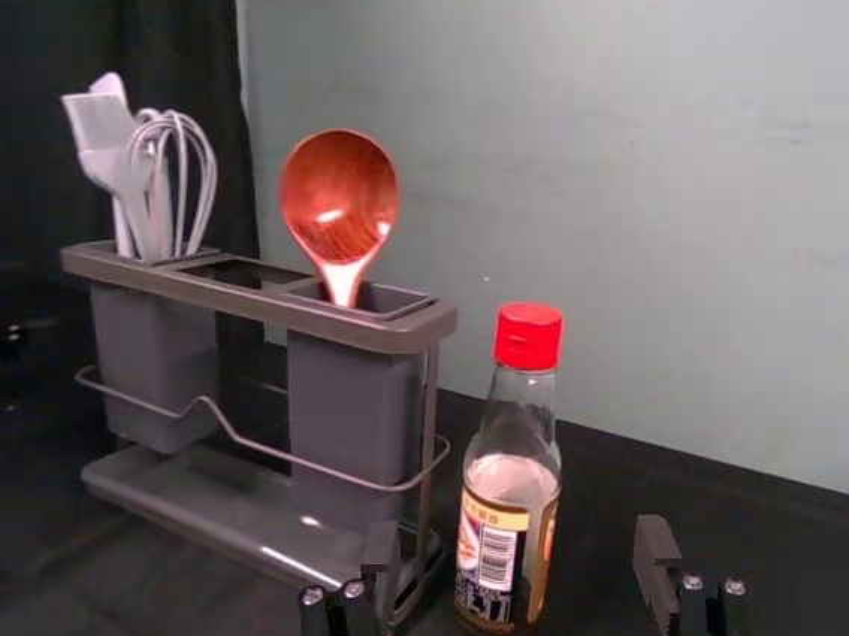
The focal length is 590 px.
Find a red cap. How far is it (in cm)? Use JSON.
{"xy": [529, 327], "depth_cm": 24.6}
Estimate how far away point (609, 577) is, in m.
0.36
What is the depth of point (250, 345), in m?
0.69
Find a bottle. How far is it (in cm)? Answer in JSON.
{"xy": [513, 460], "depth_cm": 26.5}
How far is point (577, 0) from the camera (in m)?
0.72
